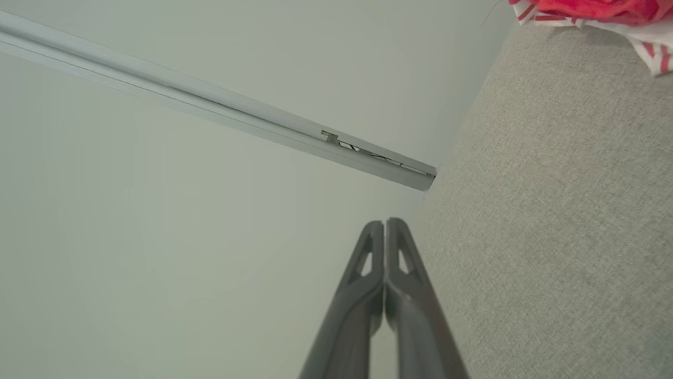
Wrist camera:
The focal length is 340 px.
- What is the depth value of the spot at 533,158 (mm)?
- 221 millimetres
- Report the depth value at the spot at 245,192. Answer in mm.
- 777 millimetres
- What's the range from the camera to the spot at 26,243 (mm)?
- 842 millimetres
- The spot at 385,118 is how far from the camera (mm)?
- 696 millimetres
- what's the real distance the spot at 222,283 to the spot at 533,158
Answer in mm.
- 813 millimetres
